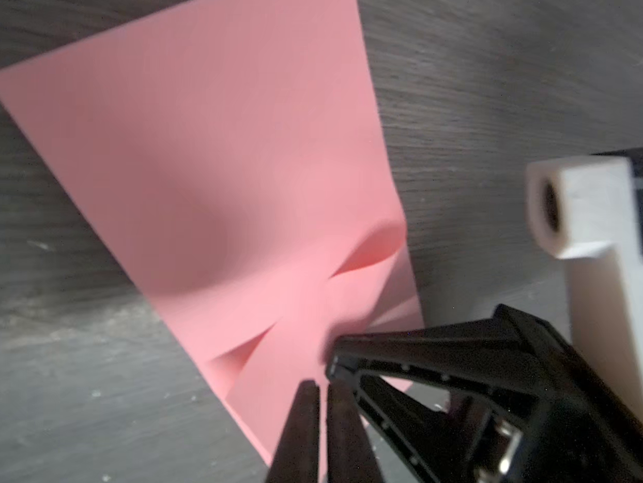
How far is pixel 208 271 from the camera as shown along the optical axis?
117 millimetres

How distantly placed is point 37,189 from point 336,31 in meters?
0.094

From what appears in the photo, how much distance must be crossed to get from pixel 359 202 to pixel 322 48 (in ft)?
0.182

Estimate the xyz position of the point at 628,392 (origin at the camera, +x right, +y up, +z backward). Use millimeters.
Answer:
(98, -44, -116)

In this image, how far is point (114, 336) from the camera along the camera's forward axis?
0.110 meters

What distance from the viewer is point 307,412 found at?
0.083 meters

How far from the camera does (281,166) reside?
11.6 cm

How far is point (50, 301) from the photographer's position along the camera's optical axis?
9.7 cm

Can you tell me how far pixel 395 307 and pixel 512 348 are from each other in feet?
0.165

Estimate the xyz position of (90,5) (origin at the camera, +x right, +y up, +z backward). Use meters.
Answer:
(-0.054, 0.052, -0.076)

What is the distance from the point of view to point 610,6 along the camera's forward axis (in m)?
0.176

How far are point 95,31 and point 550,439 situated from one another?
173 mm

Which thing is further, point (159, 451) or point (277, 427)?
point (277, 427)

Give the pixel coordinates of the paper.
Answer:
(188,121)

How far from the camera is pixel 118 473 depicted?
129mm

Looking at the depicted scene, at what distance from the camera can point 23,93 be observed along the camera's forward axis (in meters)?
0.077

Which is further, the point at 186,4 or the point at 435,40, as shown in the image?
the point at 435,40

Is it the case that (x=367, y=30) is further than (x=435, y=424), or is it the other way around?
(x=435, y=424)
